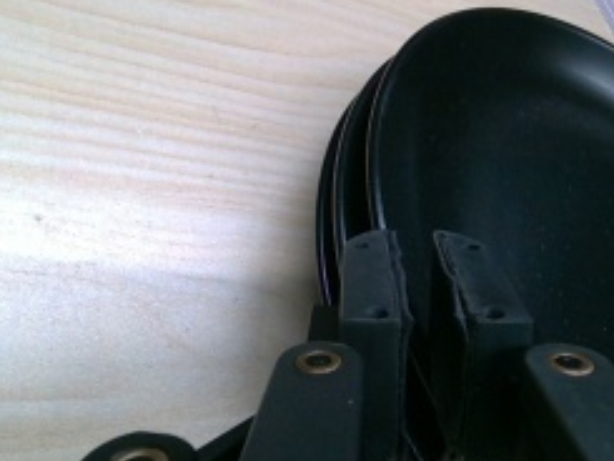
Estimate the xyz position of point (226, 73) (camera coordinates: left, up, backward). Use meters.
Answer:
(0.027, 0.054, -0.195)

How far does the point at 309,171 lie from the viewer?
18.7 cm

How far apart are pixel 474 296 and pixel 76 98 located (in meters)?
0.135

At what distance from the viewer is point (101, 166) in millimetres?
159

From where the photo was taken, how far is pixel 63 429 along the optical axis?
0.122 meters

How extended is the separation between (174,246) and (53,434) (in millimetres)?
54

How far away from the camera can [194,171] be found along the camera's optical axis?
169 mm

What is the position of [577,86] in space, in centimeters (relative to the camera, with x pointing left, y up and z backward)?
(-11.3, 6.0, -21.7)

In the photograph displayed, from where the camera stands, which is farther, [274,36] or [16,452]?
[274,36]

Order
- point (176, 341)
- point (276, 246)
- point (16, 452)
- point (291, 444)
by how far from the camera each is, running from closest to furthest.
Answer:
1. point (291, 444)
2. point (16, 452)
3. point (176, 341)
4. point (276, 246)

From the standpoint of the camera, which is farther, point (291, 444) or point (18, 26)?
point (18, 26)

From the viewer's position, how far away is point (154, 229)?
0.155m

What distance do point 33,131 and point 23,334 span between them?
5.8cm

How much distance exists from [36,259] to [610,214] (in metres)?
0.194

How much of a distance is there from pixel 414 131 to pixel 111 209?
0.092 metres

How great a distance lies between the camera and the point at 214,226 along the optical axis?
0.162 metres

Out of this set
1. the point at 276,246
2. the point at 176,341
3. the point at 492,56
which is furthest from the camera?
the point at 492,56

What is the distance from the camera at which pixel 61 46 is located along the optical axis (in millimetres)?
175

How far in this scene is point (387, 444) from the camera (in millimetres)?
79

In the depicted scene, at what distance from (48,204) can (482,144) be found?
13.7 cm

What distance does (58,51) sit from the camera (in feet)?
0.569

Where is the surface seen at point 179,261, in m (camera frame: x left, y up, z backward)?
(0.034, -0.009, -0.152)
